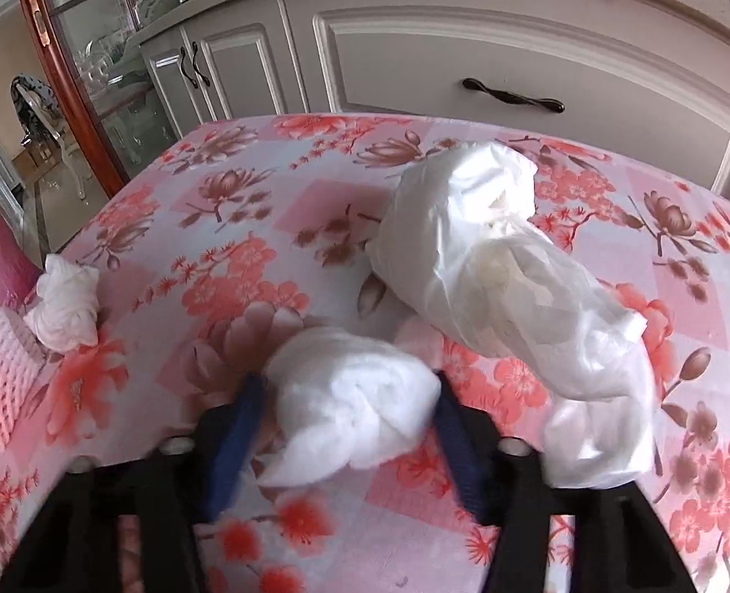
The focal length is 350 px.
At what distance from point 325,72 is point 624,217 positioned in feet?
1.632

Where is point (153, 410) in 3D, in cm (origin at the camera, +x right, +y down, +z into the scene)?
(-9.8, 5.4, 13.5)

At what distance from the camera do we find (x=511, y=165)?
0.112 m

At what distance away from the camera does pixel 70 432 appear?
0.417 feet

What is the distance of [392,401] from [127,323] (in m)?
0.170

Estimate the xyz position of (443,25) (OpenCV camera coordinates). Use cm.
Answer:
(10.1, -32.8, 32.1)

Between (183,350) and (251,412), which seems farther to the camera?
(183,350)

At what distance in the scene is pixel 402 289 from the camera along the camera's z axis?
0.131 metres

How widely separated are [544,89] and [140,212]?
17.27 inches

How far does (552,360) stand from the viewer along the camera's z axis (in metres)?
0.073

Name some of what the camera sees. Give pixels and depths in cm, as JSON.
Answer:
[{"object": "small tissue wad", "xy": [65, 305], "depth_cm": 14.1}, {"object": "worktop", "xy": [319, 519], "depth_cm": 10.2}, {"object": "crumpled white plastic bag", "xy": [501, 282], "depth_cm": 9.2}]

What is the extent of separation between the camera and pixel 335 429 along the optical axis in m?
0.078

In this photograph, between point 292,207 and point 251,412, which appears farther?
point 292,207

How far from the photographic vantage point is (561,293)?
74mm

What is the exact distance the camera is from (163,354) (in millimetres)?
155

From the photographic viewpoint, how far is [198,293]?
0.587 feet

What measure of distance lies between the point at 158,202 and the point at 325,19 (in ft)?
1.274

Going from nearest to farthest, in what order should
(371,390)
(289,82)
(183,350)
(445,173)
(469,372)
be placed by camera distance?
(371,390) → (445,173) → (469,372) → (183,350) → (289,82)
